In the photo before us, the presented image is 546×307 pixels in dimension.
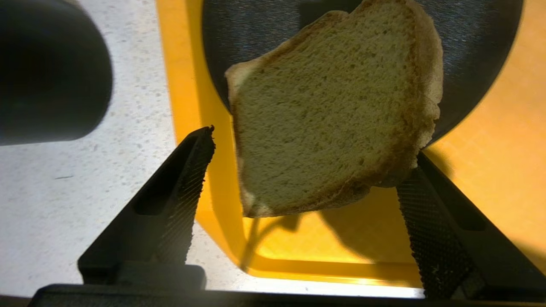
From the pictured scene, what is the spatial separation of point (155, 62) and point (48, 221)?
0.22 metres

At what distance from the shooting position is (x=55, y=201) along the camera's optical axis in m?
0.29

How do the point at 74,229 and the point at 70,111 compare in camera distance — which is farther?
the point at 74,229

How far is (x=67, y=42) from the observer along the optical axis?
0.22 m

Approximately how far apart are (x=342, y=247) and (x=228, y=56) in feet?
0.59

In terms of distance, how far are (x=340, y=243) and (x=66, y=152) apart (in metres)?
0.28

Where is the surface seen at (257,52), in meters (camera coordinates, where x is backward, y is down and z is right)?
(-0.206, -0.077, -0.013)

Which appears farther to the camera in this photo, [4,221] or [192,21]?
[4,221]

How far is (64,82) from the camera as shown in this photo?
0.21 metres

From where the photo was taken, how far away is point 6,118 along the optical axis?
189 mm

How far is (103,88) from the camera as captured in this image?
247 millimetres

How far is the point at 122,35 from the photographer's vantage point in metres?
0.24

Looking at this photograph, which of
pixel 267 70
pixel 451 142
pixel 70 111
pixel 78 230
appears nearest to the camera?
pixel 267 70

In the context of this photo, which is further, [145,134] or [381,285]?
[145,134]

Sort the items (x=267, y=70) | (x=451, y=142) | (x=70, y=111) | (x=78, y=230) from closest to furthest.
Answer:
(x=267, y=70)
(x=451, y=142)
(x=70, y=111)
(x=78, y=230)

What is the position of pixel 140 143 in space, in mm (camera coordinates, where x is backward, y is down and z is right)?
(-258, -11, -127)

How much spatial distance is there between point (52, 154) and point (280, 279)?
264 millimetres

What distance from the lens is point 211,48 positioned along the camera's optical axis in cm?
20.6

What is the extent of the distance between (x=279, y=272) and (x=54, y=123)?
225mm

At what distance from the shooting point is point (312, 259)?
0.24m

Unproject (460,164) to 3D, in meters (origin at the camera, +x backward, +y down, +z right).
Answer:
(-0.200, 0.007, 0.135)

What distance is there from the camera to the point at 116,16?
238mm

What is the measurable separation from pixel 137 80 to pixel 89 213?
6.05 inches
